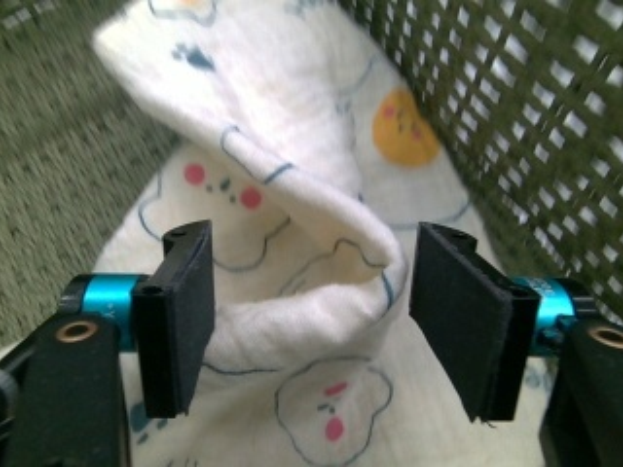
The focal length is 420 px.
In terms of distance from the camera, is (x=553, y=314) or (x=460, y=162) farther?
(x=460, y=162)

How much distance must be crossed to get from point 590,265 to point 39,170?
0.764ft

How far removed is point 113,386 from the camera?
0.055 meters

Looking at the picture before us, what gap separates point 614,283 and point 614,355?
0.351 feet

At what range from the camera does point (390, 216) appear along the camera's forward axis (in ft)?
0.578

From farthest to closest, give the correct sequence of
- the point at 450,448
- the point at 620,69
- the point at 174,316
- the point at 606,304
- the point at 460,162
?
the point at 460,162 → the point at 606,304 → the point at 450,448 → the point at 620,69 → the point at 174,316

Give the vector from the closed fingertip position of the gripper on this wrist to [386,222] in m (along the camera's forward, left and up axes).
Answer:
(0.062, -0.031, 0.012)

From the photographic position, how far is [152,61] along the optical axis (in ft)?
0.434

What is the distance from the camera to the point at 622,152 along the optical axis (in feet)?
0.416

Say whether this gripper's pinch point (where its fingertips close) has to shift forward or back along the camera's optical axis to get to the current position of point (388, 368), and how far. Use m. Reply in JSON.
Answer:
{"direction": "forward", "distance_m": 0.033}

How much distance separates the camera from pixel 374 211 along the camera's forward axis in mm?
176

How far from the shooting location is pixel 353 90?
179 millimetres

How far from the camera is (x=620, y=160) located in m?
0.128

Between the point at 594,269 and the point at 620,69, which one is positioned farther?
the point at 594,269

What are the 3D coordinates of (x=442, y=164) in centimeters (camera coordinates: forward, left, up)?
(18.5, -5.5, 2.9)

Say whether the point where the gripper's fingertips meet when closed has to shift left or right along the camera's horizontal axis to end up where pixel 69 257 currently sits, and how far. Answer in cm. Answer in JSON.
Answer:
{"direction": "left", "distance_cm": 10.5}

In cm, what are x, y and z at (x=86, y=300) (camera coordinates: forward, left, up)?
(7.5, 4.2, -1.3)

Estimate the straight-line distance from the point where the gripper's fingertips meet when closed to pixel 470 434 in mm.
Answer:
84

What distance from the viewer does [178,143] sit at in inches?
7.59

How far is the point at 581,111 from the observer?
0.428ft

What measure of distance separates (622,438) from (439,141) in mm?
151

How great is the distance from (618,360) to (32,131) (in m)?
0.233

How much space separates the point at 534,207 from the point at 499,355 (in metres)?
0.114

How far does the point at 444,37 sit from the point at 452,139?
0.145 feet

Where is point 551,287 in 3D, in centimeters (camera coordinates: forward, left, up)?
(8.3, -4.4, -1.0)

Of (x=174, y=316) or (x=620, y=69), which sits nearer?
(x=174, y=316)

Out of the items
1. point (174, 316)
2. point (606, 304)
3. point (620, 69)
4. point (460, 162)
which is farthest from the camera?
point (460, 162)
